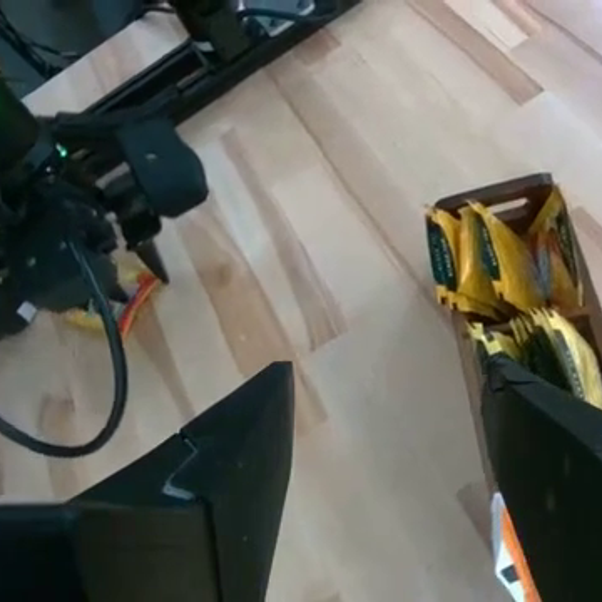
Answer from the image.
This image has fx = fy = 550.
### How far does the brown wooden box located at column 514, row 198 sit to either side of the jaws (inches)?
3 inches right

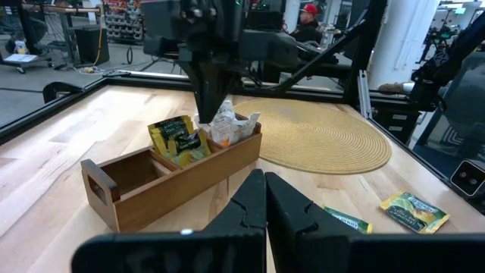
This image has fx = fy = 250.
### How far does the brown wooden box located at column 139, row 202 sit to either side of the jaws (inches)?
5 inches left

